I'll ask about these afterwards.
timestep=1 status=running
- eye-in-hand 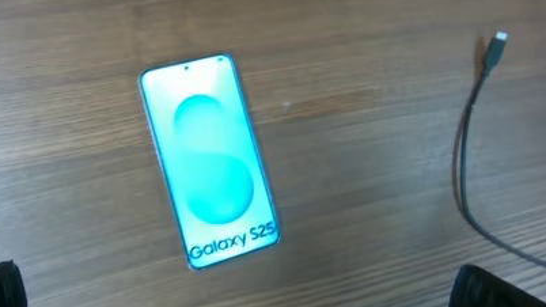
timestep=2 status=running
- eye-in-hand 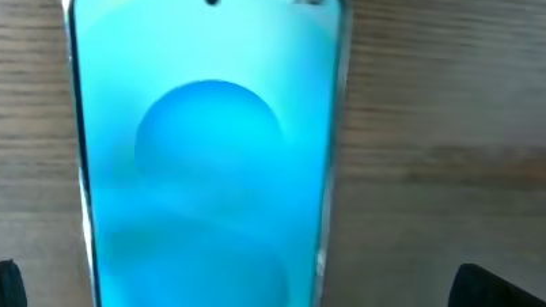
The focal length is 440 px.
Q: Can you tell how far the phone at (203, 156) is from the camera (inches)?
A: 4.8
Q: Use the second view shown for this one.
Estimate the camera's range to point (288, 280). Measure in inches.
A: 5.6
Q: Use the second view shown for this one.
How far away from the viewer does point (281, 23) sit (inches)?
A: 4.4
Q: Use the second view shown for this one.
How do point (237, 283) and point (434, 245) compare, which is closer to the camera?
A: point (237, 283)
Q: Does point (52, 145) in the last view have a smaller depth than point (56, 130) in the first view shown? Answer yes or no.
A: Yes.
